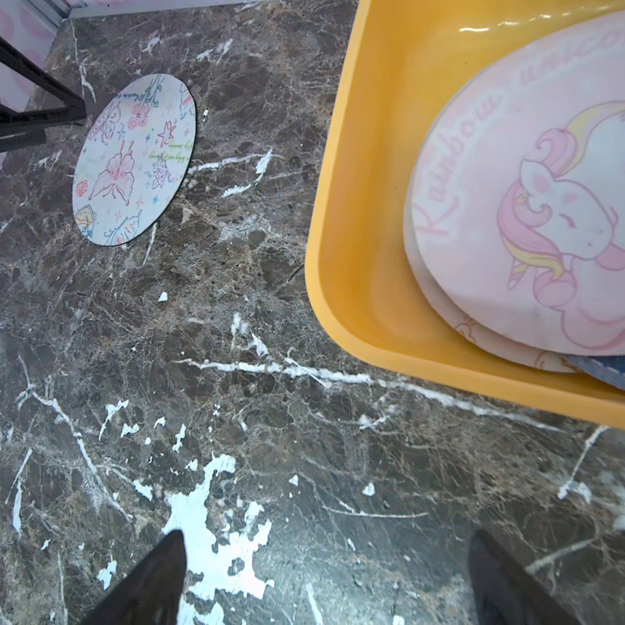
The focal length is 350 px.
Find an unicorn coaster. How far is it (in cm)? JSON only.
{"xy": [131, 167], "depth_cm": 36.5}
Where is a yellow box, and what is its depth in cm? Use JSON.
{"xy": [419, 44], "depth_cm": 24.5}
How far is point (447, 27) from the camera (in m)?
0.24
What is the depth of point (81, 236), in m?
0.38
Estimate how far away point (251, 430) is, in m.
0.26
